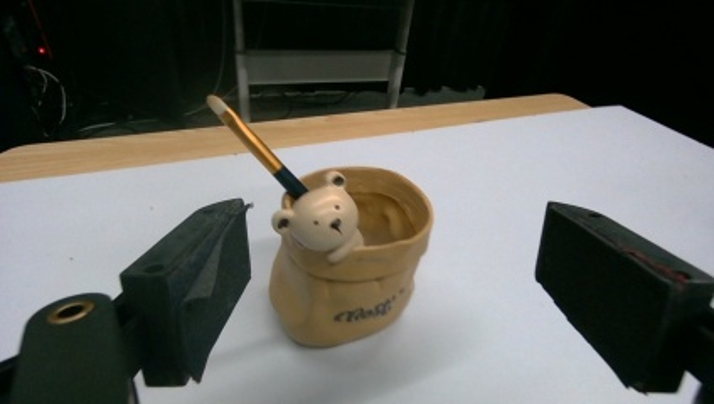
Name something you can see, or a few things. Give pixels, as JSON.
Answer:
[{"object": "thin gold-and-black brush", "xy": [255, 152]}]

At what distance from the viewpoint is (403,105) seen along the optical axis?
7.379 ft

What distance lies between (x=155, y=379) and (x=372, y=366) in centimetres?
15.1

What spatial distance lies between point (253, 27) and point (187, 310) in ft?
5.395

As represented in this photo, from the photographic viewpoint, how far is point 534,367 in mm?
209

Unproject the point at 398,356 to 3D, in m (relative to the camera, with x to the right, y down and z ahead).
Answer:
(0.024, 0.087, 0.205)

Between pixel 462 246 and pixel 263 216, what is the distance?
15.6 centimetres

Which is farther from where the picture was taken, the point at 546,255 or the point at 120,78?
the point at 120,78

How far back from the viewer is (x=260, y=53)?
5.048 ft

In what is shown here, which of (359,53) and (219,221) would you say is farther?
(359,53)

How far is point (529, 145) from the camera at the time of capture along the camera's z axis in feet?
1.416

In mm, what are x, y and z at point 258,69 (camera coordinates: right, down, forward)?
(-424, -573, 1577)

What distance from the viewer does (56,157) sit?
34.1cm

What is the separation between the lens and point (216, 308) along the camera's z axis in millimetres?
77

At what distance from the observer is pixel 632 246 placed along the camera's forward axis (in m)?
0.072

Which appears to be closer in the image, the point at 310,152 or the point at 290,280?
the point at 290,280

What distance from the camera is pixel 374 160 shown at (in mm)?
366

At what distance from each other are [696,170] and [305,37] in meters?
1.489
